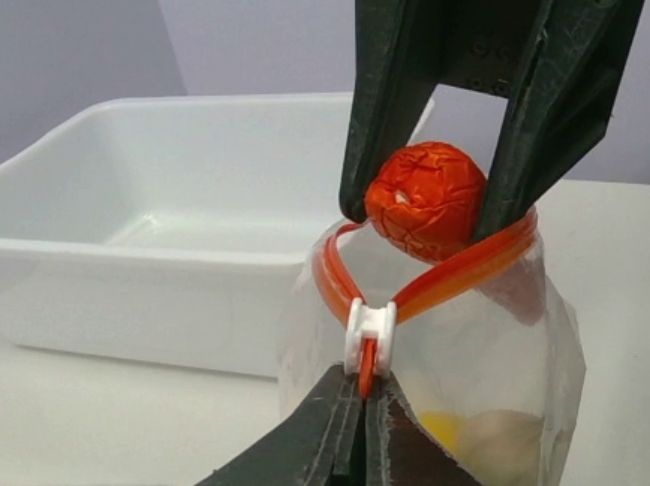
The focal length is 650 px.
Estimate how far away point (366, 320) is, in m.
0.136
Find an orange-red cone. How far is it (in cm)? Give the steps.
Position in the image: (424, 201)
Endpoints: (408, 253), (440, 142)
Size in the image = √((440 − 408)² + (253 − 142)²) = 116 px
Physical size ≈ 3.5 cm
Depth = focal length × physical size ÷ size in the image = 650 × 3.5 ÷ 116 = 19.6 cm
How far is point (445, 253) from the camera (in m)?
0.191
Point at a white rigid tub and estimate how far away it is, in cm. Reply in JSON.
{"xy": [150, 223], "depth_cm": 80.7}
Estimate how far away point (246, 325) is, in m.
0.499
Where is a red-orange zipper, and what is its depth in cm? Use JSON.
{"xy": [448, 280], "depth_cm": 17.5}
